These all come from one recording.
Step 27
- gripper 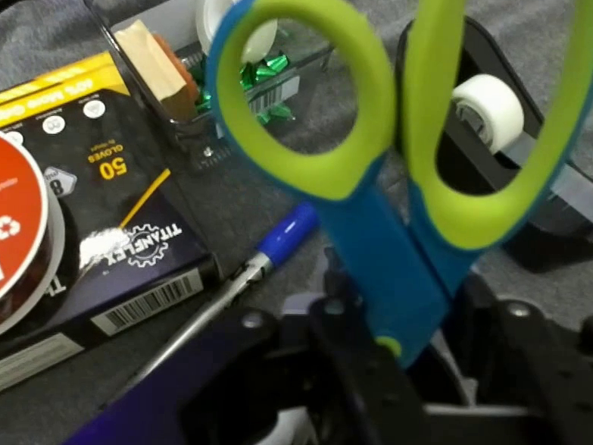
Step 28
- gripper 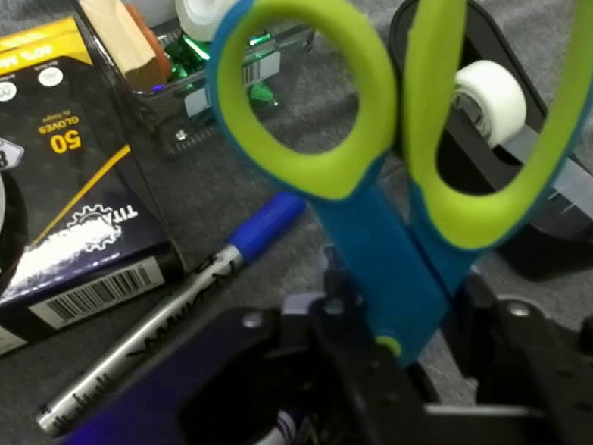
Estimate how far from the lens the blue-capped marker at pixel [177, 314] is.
About 0.263 m
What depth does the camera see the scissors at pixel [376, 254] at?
About 0.133 m
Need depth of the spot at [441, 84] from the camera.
About 0.112 m
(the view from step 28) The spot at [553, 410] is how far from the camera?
About 0.087 m
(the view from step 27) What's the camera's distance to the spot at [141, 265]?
About 0.254 m
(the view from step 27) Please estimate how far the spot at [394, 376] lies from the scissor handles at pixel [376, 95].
About 0.055 m
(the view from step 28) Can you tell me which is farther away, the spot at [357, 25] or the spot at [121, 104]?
The spot at [121, 104]
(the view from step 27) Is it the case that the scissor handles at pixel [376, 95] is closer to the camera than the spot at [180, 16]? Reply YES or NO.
YES
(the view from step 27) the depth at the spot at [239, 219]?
About 0.328 m
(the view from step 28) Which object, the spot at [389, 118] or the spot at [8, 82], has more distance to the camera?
The spot at [8, 82]
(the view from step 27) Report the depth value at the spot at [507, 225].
About 0.130 m
